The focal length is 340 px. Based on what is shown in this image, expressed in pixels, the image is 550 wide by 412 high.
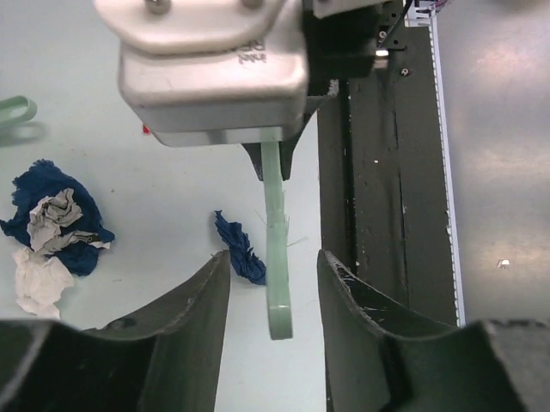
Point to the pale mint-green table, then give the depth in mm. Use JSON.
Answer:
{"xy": [155, 197], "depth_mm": 397}

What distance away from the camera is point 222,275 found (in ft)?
0.369

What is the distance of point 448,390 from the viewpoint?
0.126ft

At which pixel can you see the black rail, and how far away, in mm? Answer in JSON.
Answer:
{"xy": [378, 172], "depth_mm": 419}

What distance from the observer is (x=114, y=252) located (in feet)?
1.261

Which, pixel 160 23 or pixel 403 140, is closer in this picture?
pixel 160 23

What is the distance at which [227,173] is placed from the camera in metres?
0.408

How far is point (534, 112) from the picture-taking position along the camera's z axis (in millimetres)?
445

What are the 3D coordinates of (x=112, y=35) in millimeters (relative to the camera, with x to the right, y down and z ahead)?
(-211, -221, 424)

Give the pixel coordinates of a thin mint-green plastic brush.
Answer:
(273, 207)

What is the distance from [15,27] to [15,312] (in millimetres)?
347

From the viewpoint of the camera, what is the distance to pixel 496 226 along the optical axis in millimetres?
419

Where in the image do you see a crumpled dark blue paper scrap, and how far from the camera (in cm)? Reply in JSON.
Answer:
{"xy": [241, 251], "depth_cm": 37.9}

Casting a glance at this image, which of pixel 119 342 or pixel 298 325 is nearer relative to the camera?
pixel 119 342

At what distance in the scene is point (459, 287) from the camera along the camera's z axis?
404 mm

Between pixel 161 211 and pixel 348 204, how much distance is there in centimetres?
22.6

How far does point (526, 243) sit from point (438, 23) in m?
0.315

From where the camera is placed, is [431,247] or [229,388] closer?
[229,388]

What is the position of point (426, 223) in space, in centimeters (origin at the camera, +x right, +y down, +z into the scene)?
(18.3, 1.8, 41.2)

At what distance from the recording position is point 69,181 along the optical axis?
14.52 inches

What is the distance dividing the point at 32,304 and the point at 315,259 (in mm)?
314
